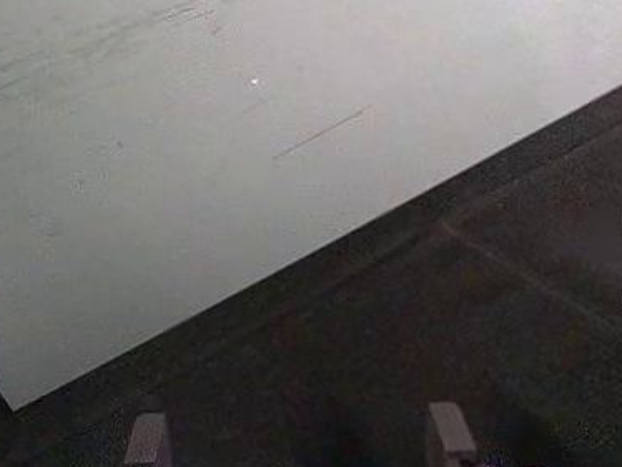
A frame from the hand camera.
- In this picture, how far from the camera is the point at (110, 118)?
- 66.3 centimetres
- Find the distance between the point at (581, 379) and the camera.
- 32.1 centimetres
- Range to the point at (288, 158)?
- 76.1 centimetres
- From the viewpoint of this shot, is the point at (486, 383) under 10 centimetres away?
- no
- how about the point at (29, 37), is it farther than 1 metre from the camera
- no
